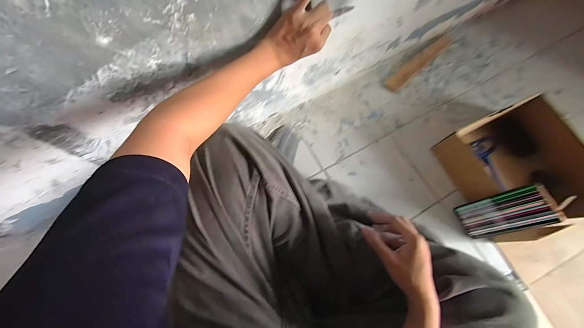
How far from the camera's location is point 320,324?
40.3 cm

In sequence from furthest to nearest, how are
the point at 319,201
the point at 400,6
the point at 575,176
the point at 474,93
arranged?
the point at 474,93, the point at 575,176, the point at 400,6, the point at 319,201

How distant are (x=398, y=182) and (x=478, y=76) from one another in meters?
0.408

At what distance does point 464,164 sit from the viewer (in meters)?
0.559

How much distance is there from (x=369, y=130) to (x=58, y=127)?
2.015 ft

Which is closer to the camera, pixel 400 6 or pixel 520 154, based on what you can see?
pixel 400 6

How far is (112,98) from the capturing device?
0.356 m

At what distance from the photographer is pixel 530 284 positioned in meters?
0.541

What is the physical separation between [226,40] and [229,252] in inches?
12.57

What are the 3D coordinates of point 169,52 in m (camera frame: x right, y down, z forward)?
(-0.166, -0.151, 0.339)

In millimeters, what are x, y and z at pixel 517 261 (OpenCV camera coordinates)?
(499, 216, 554)

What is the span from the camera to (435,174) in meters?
0.622

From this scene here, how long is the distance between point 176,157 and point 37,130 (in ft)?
0.852

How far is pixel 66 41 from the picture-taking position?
10.37 inches

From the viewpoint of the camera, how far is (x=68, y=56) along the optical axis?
0.915 ft

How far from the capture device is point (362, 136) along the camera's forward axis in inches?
25.49

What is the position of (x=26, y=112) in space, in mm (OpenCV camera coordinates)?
(-327, -63, 307)

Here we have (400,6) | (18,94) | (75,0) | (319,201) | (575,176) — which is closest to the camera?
(75,0)

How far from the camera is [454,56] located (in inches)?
29.58

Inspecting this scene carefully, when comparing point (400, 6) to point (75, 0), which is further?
point (400, 6)

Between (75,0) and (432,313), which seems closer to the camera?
(75,0)

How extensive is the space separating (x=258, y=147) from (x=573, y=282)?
0.749 m

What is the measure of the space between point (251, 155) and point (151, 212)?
9.39 inches
